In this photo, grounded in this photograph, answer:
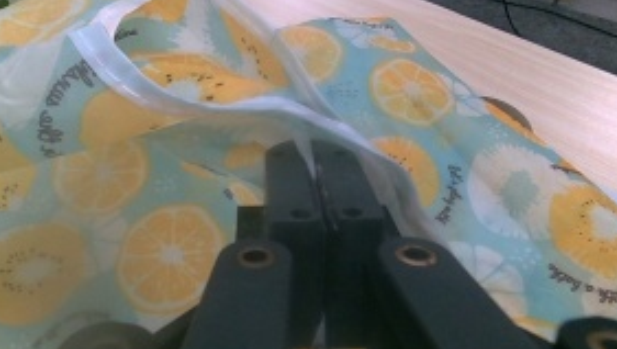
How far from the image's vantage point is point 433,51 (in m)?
0.319

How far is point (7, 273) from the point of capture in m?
0.149

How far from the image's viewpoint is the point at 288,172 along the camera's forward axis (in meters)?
0.099

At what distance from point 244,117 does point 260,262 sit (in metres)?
0.064

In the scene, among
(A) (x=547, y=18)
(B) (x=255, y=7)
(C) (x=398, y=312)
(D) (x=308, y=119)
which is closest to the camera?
(C) (x=398, y=312)

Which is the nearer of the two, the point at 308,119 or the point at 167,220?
the point at 308,119

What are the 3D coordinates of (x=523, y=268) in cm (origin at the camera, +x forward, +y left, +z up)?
(18.7, -7.9, -3.5)

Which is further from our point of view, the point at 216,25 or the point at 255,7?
the point at 255,7

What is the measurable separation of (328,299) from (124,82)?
0.084 m

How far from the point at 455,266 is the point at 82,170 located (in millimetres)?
131

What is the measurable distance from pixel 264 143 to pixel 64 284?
0.081 metres

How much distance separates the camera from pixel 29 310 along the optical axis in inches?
5.69

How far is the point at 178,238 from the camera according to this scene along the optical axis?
0.154 metres

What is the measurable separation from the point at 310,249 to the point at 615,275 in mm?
152

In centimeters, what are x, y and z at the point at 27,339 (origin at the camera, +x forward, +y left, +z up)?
(13.9, 8.6, -5.0)

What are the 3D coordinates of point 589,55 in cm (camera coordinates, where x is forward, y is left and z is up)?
(118.4, -66.3, 28.3)

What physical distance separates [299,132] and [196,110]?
0.030m

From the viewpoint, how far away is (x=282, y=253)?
0.072 metres

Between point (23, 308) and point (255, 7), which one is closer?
point (23, 308)

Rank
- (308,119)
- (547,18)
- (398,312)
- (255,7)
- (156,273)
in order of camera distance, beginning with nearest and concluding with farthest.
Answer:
(398,312) → (308,119) → (156,273) → (255,7) → (547,18)

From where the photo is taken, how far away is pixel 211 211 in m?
0.155

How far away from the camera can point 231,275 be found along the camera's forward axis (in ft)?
0.218

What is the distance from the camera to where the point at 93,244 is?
0.155 m
